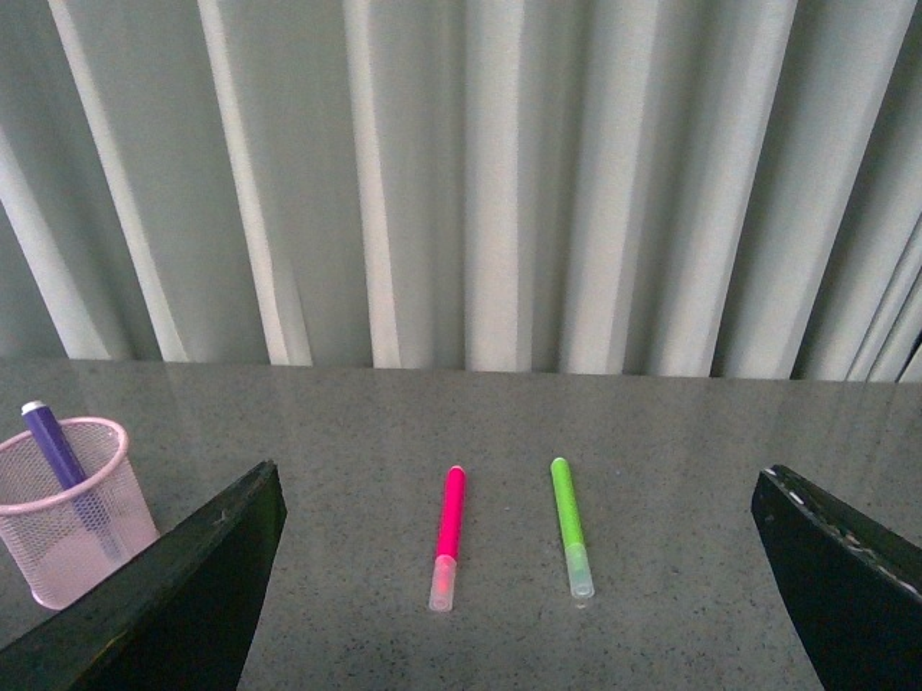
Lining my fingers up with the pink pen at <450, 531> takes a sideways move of 1.7 cm to the left.
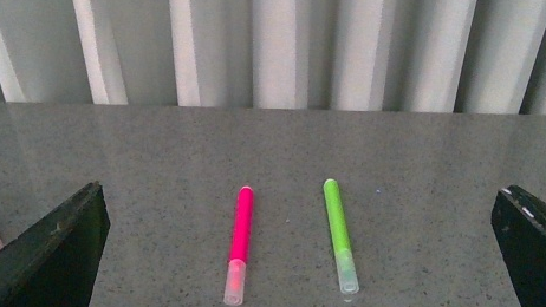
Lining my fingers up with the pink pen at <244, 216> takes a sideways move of 1.8 cm to the left.
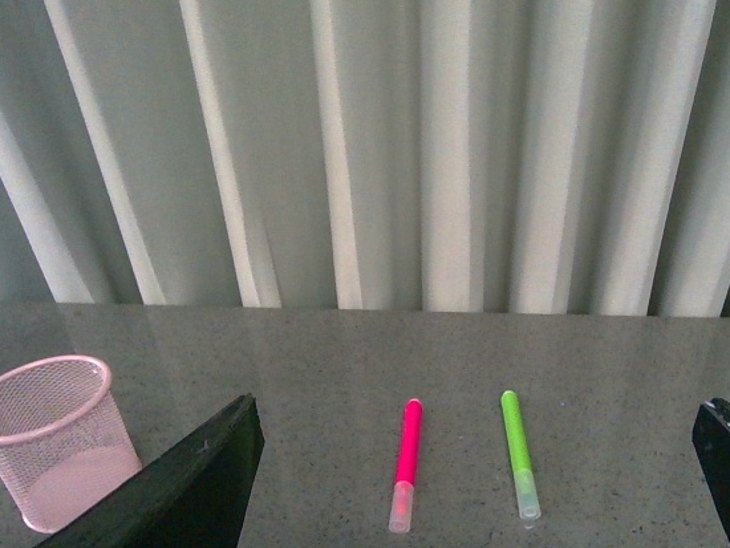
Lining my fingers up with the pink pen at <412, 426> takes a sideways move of 2.0 cm to the left.
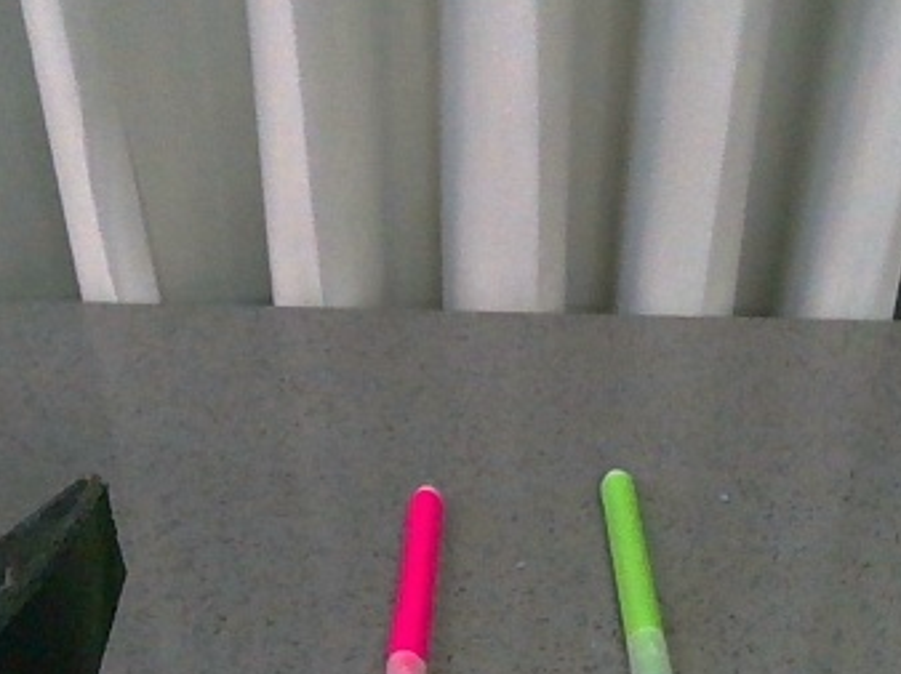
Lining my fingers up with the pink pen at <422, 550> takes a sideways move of 2.0 cm to the left.
